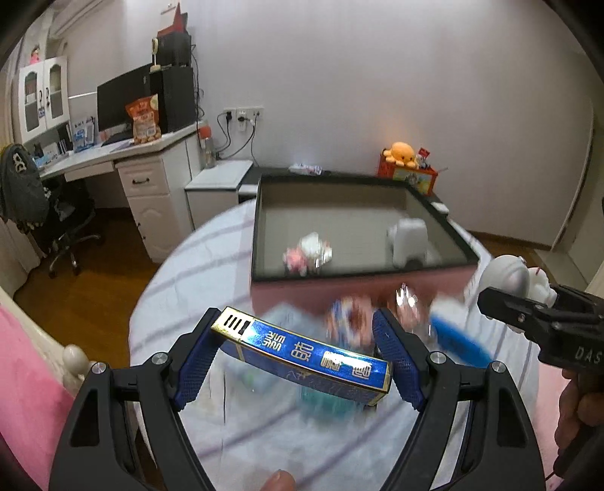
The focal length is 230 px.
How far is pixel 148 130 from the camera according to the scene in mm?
813

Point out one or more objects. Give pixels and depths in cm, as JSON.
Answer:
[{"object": "blue cylinder", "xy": [456, 339], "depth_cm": 18.9}, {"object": "orange plush octopus", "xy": [401, 153], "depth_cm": 111.2}, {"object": "white rounded block", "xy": [409, 242], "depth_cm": 27.0}]

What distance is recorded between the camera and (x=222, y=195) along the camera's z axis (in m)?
1.13

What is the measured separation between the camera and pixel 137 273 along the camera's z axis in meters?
1.17

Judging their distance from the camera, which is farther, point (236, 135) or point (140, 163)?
point (236, 135)

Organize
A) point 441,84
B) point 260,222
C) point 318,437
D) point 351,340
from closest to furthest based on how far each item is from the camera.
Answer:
1. point 318,437
2. point 351,340
3. point 260,222
4. point 441,84

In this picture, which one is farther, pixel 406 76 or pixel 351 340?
pixel 406 76

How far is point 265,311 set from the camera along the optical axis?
0.741ft

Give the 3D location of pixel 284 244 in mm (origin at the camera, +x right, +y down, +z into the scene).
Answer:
(-17, -6, 321)

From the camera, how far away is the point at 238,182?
1.15 m

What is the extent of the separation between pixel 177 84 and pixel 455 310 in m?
1.39

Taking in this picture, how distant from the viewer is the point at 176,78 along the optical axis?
0.83 metres

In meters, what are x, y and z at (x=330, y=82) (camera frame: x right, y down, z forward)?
(0.195, -0.942, 1.064)

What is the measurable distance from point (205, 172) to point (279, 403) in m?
1.34

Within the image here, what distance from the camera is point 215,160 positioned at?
1386 millimetres

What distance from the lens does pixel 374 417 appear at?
0.495 feet

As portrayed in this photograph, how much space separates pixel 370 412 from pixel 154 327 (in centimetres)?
22.9

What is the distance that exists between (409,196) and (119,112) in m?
1.66
